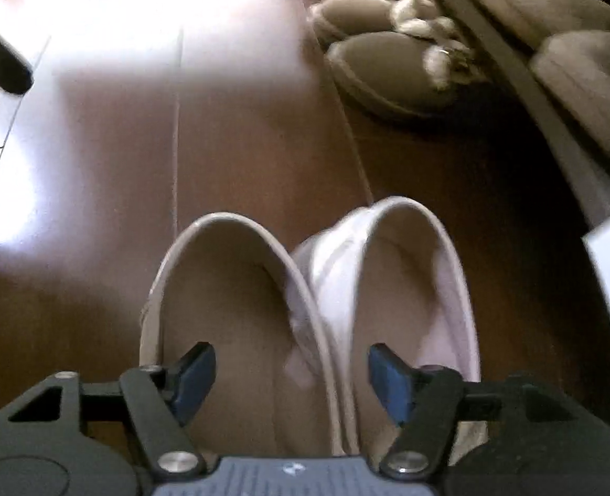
the spot at column 117, row 283 range from camera: 20.7 centimeters.
distance to the spot at column 128, row 242 minus distance to the spot at column 435, row 412: 14.8 centimeters.
distant one of the spot at column 140, row 5, the spot at column 35, row 375: The spot at column 140, row 5.
range to the spot at column 502, row 322: 25.6 centimeters.
the spot at column 156, row 74 camera depth: 28.8 centimeters.
direct distance the spot at column 156, row 74–the spot at column 140, row 5: 13.6 centimeters.
